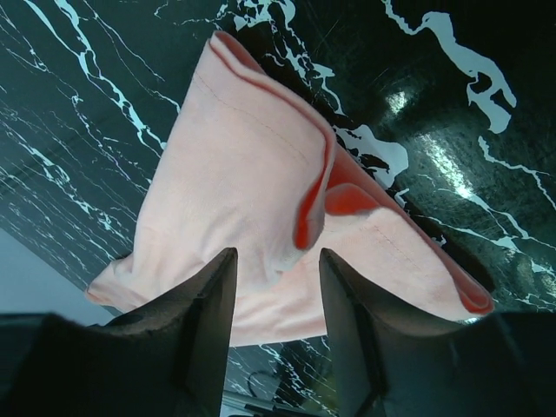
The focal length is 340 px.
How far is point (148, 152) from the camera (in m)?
0.254
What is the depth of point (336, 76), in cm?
14.5
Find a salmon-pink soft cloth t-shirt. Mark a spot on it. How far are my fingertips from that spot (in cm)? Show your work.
Where the fingertips would meet: at (277, 256), depth: about 14.9 cm
Salmon-pink soft cloth t-shirt: at (255, 177), depth: about 20.7 cm
Ahead = object depth - fingertip depth = 20.7 - 14.9 = 5.8 cm
Right of the fingertips: about -1.4 cm
Down from the fingertips: about -4.0 cm
Straight-line distance = sqrt(ahead^2 + right^2 + down^2) = sqrt(5.8^2 + (-1.4)^2 + (-4.0)^2) = 7.2 cm
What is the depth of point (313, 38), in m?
0.139
